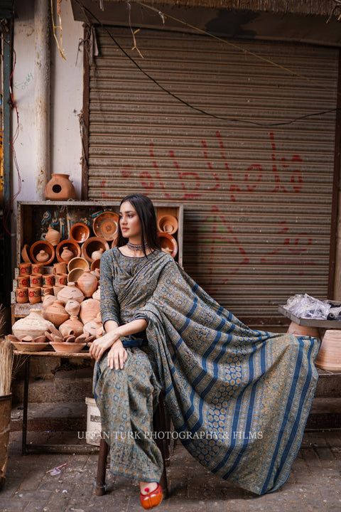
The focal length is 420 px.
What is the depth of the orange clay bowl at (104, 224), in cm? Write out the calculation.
Edges: (107, 211), (107, 241)
Actual span ≈ 32.3 cm
Span in the image = 241 - 211 = 30 px
Depth = focal length · actual span / span in the image = 420 · 32.3 / 30 = 452.2 cm
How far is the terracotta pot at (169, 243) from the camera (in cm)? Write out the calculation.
Edges: (158, 232), (174, 258)
Actual span ≈ 31.7 cm
Span in the image = √((174 - 158)² + (258 - 232)²) = 31 px
Depth = focal length · actual span / span in the image = 420 · 31.7 / 31 = 429.5 cm
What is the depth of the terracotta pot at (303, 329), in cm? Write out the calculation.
Edges: (288, 327), (320, 335)
Actual span ≈ 28.8 cm
Span in the image = √((320 - 288)² + (335 - 327)²) = 33 px
Depth = focal length · actual span / span in the image = 420 · 28.8 / 33 = 366.5 cm
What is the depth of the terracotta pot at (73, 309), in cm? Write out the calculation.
Edges: (72, 299), (72, 317)
Actual span ≈ 15.1 cm
Span in the image = 317 - 299 = 18 px
Depth = focal length · actual span / span in the image = 420 · 15.1 / 18 = 352.3 cm
